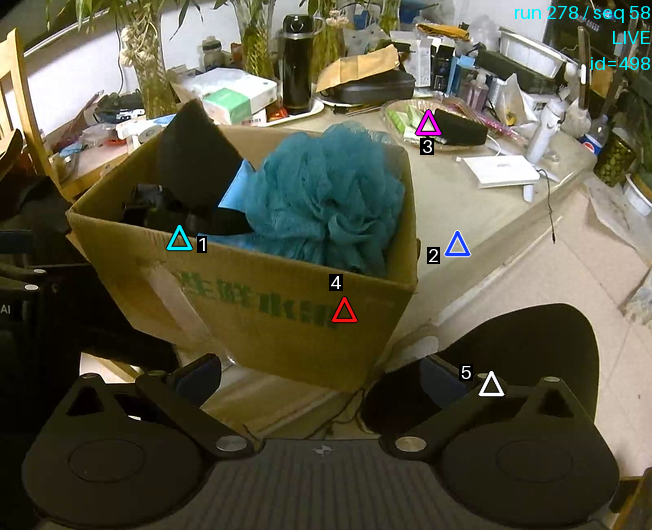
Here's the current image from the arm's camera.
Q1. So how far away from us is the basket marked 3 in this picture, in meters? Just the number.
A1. 0.554

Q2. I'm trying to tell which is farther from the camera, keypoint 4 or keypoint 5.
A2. keypoint 4

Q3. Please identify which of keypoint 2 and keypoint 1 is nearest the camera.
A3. keypoint 1

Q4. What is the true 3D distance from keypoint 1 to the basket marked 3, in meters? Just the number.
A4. 0.588

